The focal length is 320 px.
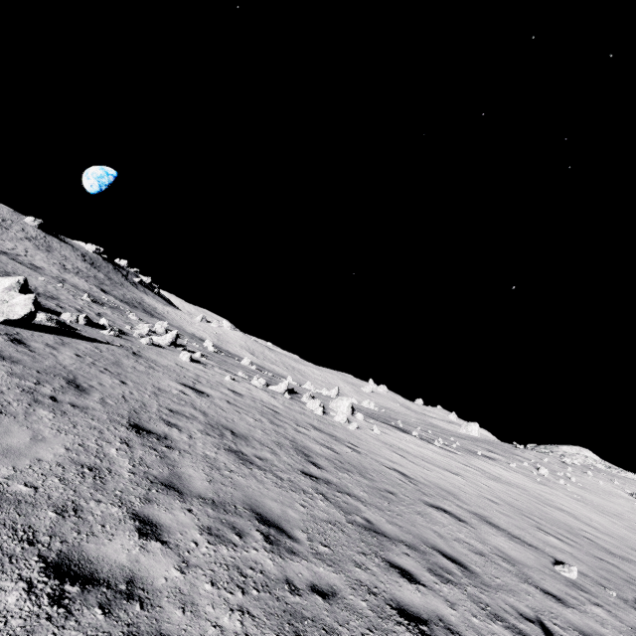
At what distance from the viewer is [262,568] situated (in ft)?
13.1

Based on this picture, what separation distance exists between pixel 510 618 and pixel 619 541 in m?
15.9

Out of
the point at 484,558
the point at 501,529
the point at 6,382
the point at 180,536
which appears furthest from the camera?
the point at 501,529

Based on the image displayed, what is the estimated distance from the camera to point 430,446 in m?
20.7

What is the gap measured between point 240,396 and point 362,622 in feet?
39.4

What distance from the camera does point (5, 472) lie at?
12.5 feet

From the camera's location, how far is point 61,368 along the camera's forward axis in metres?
8.47

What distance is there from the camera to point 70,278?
160 ft

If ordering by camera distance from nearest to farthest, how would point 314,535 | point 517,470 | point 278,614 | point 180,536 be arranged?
1. point 278,614
2. point 180,536
3. point 314,535
4. point 517,470

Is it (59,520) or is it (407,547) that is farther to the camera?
(407,547)

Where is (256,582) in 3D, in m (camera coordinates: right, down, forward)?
(-0.72, 3.11, 3.73)

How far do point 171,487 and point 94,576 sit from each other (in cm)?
205

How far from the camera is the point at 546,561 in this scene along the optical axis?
8562mm

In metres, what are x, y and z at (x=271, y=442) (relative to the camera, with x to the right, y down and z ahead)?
(-1.39, 3.76, 9.59)

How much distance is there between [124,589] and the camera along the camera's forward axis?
2.96 meters

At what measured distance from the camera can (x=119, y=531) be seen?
3.65m

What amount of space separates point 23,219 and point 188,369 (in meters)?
88.2

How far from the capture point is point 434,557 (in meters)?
6.27

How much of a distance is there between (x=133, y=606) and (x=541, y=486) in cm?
2564

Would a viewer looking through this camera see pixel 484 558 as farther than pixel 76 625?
Yes

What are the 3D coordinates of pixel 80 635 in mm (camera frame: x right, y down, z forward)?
(-1820, 2438, 2441)

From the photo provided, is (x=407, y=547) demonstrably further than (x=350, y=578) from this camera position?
Yes

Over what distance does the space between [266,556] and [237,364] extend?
30420mm
